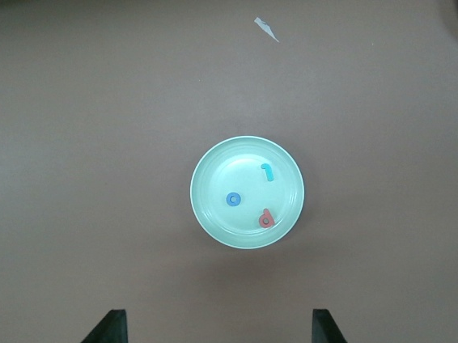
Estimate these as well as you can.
Along where the gripper points, the separation between its tips and the green plate at (222, 174) is 40 cm.
To be aimed dead at the green plate at (222, 174), I should move in my camera view up.
